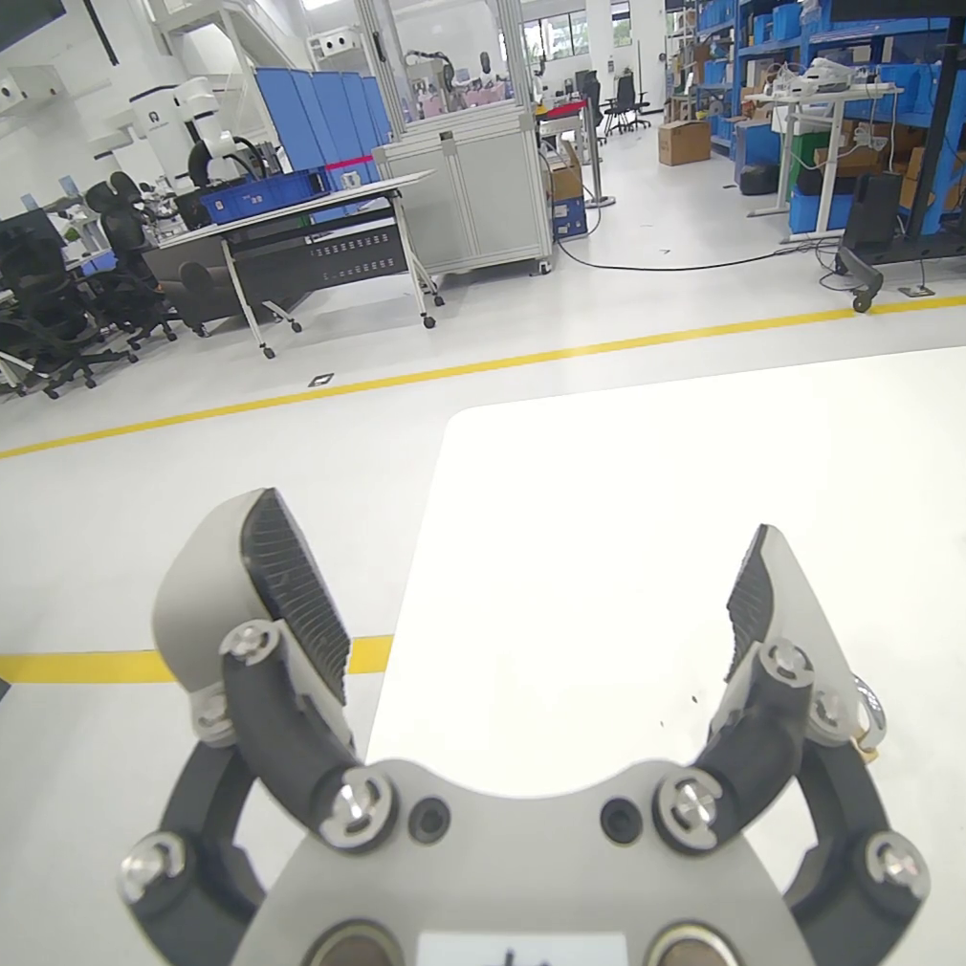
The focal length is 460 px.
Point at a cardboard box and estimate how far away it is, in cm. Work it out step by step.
Pixel: (681, 142)
Edge pixels: (659, 143), (710, 141)
Apparent size = √((710 − 659)² + (143 − 141)²) = 51 px
Actual size ≈ 53.6 cm
Distance from the camera = focal length × actual size / apparent size = 460 × 53.6 / 51 = 483.5 cm
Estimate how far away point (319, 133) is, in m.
4.848
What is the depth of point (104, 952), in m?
0.752
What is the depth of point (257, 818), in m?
0.834
